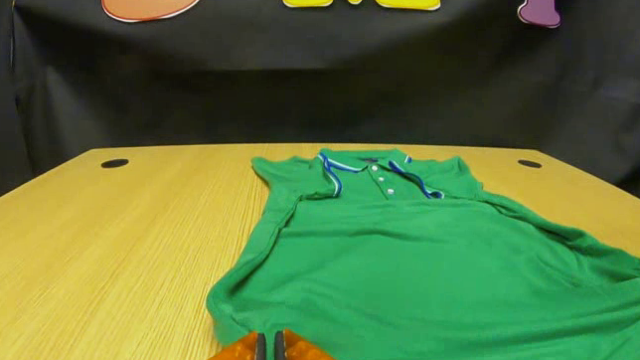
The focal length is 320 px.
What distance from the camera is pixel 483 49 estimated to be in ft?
1.827

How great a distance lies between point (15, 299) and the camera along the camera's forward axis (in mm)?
158

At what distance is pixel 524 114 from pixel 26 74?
1184mm

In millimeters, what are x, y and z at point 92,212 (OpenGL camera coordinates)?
(-284, -40, -324)

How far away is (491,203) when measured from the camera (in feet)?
1.145

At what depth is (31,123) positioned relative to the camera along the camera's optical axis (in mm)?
547

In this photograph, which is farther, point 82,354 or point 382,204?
point 382,204

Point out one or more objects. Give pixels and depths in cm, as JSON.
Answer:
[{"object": "pale wood-grain counter", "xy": [51, 295], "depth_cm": 17.7}]

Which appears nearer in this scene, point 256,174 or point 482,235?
point 482,235

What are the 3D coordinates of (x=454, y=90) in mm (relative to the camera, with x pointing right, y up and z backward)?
(289, 216, -611)

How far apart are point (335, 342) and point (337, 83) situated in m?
0.569

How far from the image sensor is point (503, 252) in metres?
0.265

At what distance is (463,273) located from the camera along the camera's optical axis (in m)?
0.239

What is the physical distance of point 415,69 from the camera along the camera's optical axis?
61.1 cm

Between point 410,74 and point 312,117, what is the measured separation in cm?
23.6

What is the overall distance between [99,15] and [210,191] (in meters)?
0.617

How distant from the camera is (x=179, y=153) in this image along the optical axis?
533mm

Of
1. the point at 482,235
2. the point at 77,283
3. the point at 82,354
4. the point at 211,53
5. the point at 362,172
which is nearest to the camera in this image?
the point at 82,354
